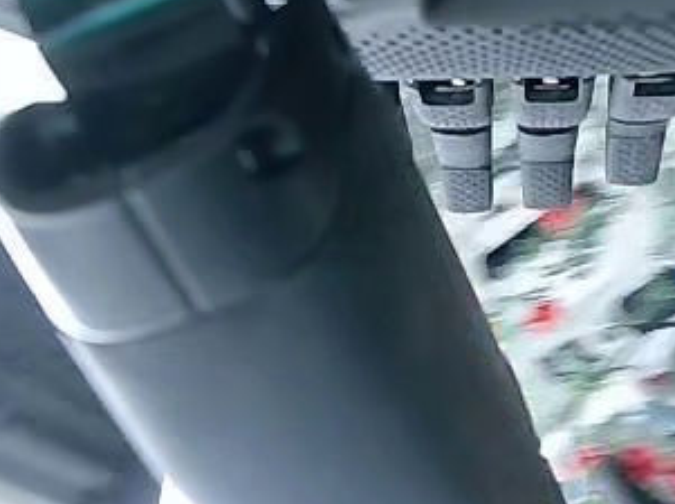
I'm wondering how far the spot at pixel (409, 187) is from the spot at pixel (617, 119). Answer in m. 0.114
At what distance from the camera does the spot at pixel (398, 63) appear? Answer in m. 0.094
Along the viewing direction, how far away is the spot at pixel (409, 187)? Answer in m. 0.064
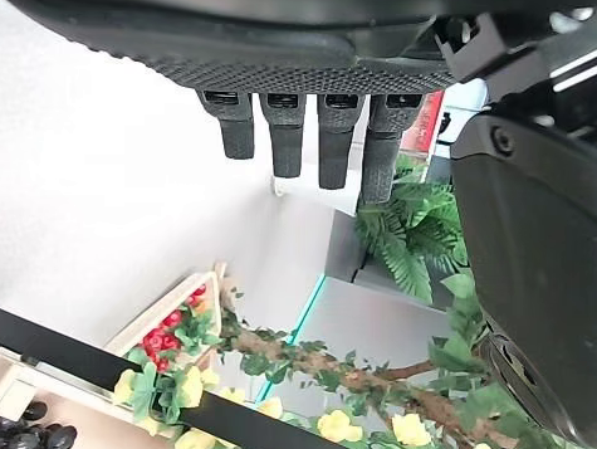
I'm wondering how far the spot at pixel (525, 91) is from the spot at pixel (513, 260). Answer in m. 0.036
At what distance from the camera does the spot at pixel (102, 253) appear? Answer in m. 0.973
Along the viewing direction, how far away is the spot at pixel (87, 151)? Answer in m. 0.848
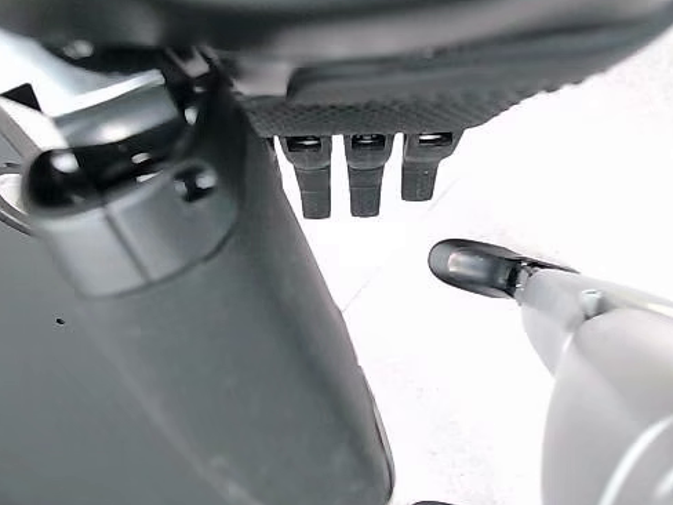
I'm wondering how far the spot at pixel (146, 14) is from the spot at pixel (288, 18). Answer in m. 0.016
At what distance from the camera does the spot at pixel (654, 83) appear? Answer in m. 0.518
Along the viewing direction, how far away is the spot at pixel (288, 18)? Answer in m. 0.049
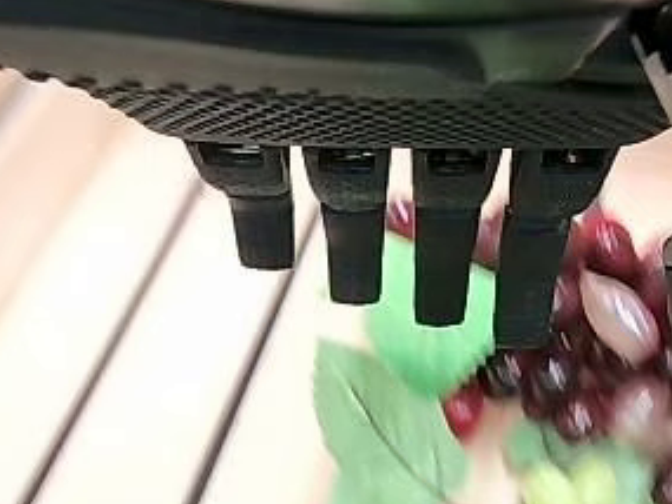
I'm wondering how far the spot at pixel (192, 189) is from the spot at pixel (541, 281). Answer in m. 0.268
At what distance from the camera does the spot at pixel (402, 469) appear? Answer in m. 0.249
Along the viewing direction, how far away is the spot at pixel (541, 281)? Answer in m. 0.151
